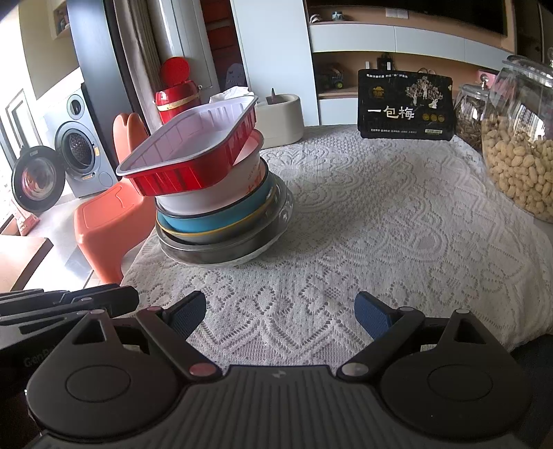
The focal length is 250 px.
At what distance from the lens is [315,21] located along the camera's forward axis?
1.20m

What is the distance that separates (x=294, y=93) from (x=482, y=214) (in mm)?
1528

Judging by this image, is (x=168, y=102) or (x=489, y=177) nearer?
(x=489, y=177)

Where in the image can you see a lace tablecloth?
(380, 225)

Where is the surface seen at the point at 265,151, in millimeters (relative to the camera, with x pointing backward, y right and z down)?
(-554, -30, -182)

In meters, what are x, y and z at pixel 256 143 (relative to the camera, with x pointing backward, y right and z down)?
(-0.251, -0.023, -0.091)

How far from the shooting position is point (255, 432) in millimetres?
37

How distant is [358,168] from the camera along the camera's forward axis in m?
0.44

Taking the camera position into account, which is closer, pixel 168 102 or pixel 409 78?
pixel 409 78

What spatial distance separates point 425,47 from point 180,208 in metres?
1.89

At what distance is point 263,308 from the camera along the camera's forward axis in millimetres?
261

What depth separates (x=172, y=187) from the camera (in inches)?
7.82

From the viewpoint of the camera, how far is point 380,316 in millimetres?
99

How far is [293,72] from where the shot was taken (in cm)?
142.9

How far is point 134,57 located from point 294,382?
167.7cm

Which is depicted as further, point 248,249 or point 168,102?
point 168,102

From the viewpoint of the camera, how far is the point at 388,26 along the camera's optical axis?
44.93 inches

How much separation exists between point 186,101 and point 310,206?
47.62 inches
